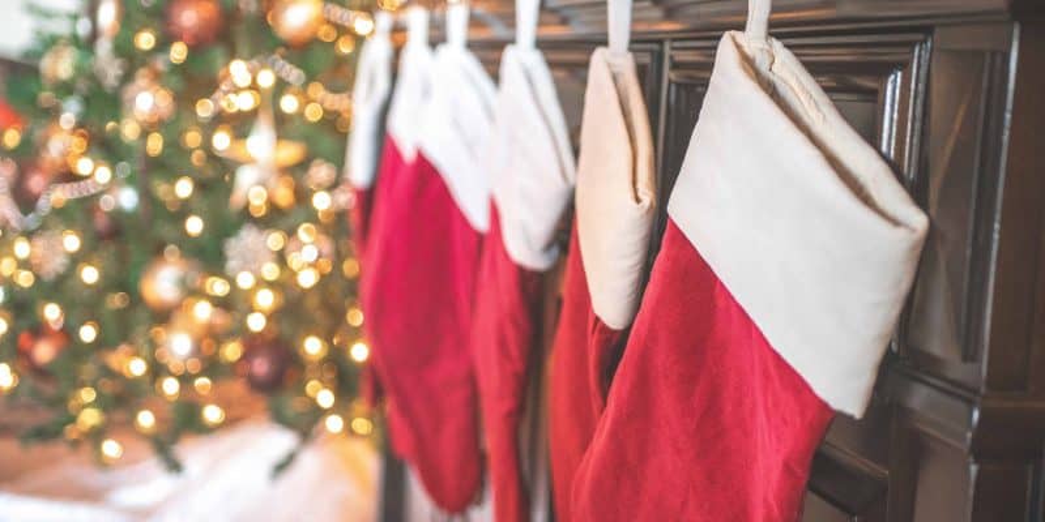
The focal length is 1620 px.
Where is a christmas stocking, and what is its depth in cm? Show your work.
Location: (369, 148)
Endpoints: (365, 398), (380, 11)
Apparent size = √((380 - 365)² + (398 - 11)²) = 387 px
True size ≈ 44.0 cm
Distance from the camera = focal length · true size / apparent size = 1620 · 44.0 / 387 = 184.2 cm
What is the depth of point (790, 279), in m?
1.072
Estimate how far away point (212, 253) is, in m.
2.155
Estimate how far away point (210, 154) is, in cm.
216.9
